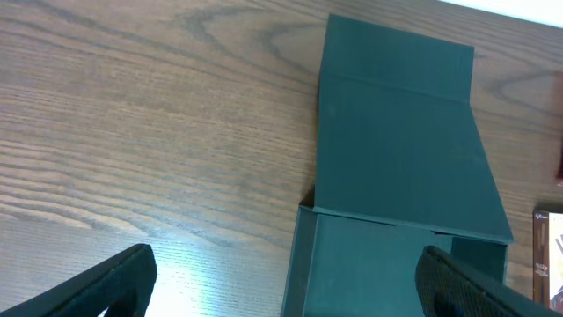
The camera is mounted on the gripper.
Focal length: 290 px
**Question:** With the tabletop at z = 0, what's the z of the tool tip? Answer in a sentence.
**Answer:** The fingertips are 240 millimeters off the tabletop.

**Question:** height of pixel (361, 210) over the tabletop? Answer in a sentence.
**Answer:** Pixel (361, 210) is 85 millimeters above the tabletop.

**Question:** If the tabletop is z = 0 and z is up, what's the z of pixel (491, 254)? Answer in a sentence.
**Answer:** Pixel (491, 254) is 64 millimeters above the tabletop.

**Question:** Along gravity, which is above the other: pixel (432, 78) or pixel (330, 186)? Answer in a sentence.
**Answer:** Of pixel (432, 78) and pixel (330, 186), pixel (330, 186) is higher.

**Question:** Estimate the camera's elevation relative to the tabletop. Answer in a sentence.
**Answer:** The camera is 337 millimeters above the tabletop.

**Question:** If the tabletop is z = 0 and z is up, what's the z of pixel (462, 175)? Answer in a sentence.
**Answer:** Relative to the tabletop, the height of pixel (462, 175) is 57 millimeters.

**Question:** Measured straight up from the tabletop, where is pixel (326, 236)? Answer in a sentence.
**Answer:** Measured up from the tabletop, pixel (326, 236) is at 0 millimeters.

